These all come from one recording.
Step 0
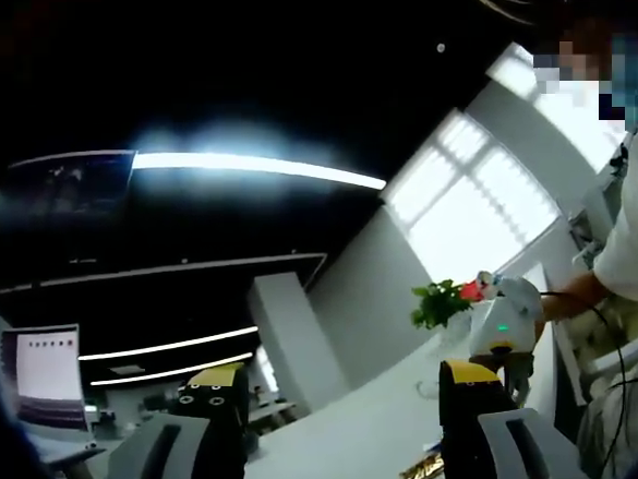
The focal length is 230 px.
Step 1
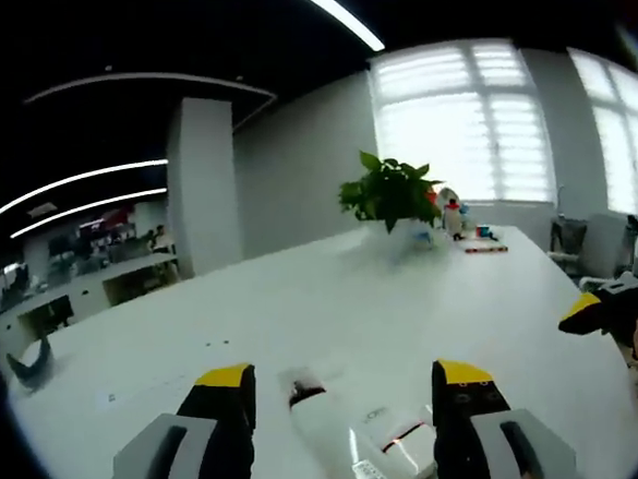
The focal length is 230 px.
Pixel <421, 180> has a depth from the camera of 2.3 feet.
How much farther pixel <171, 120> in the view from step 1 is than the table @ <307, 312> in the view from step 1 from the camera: 6.2 feet.
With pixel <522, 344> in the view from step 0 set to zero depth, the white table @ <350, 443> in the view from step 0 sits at 0.7 feet.
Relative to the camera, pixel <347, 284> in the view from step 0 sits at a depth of 11.8 feet.
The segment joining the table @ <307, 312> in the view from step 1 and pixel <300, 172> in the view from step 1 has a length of 8.4 feet.
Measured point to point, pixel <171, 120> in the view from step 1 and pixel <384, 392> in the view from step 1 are 11.1 feet apart.
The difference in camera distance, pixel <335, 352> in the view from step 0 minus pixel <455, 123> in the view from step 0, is 5.2 feet.
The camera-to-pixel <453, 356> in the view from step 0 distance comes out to 2.2 feet.
